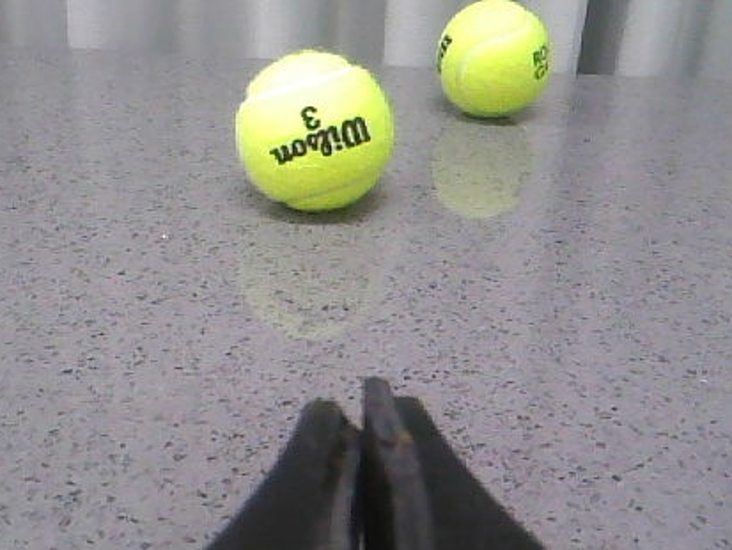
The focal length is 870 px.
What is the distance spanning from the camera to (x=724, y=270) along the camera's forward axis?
356 mm

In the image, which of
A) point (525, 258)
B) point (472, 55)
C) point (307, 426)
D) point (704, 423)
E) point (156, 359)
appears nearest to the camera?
point (307, 426)

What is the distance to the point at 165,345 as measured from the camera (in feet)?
0.951

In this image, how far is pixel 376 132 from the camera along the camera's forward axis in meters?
0.376

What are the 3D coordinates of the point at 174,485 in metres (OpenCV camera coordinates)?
(-0.050, 0.055, 0.227)

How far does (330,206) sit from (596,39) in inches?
14.52

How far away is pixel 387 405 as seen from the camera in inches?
4.42

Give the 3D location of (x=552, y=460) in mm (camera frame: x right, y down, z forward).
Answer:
(51, 51, 242)

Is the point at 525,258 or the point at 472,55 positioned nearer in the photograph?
the point at 525,258

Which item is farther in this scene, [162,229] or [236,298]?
[162,229]

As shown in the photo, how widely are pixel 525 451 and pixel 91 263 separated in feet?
0.622

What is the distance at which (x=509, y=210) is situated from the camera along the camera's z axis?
409 millimetres

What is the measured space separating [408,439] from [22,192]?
1.161ft

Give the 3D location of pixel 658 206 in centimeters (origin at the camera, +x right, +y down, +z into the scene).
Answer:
(14.0, -3.3, 41.7)

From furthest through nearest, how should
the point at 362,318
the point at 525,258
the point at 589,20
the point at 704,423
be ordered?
1. the point at 589,20
2. the point at 525,258
3. the point at 362,318
4. the point at 704,423

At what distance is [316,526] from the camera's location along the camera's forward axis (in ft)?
0.269

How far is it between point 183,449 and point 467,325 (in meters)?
0.113

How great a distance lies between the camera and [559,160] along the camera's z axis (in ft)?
1.556

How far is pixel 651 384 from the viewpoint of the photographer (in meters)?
0.277

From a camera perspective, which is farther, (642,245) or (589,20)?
(589,20)

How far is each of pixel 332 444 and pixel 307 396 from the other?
166mm

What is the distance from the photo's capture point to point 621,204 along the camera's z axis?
41.8 cm

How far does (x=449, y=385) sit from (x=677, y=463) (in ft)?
0.227
